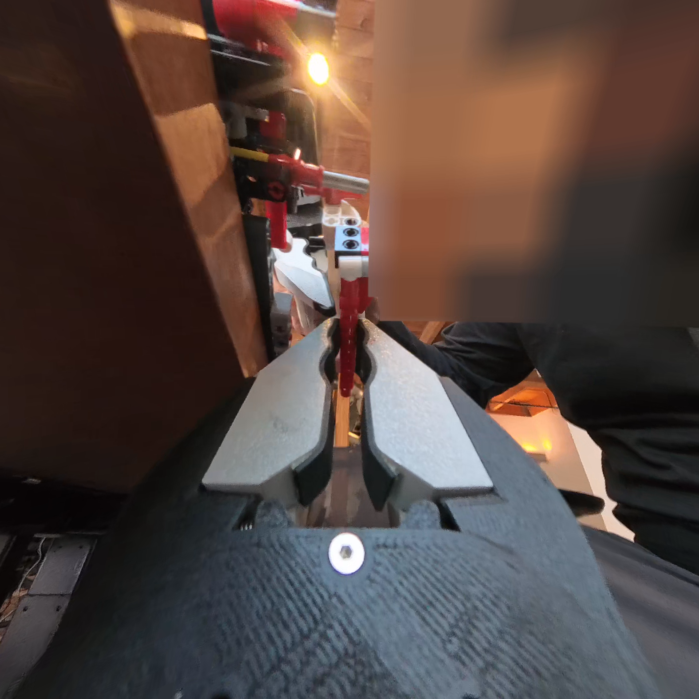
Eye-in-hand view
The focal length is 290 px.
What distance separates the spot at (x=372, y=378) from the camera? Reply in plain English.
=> 9.6 cm or so.
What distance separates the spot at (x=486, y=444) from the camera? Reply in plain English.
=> 7.3 cm or so.
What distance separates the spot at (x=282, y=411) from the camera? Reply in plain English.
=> 8.2 cm or so.
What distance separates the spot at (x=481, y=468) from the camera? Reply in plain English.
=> 6.8 cm or so.
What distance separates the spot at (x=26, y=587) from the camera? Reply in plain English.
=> 51.6 cm or so.
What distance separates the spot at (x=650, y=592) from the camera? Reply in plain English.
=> 21.1 cm or so.
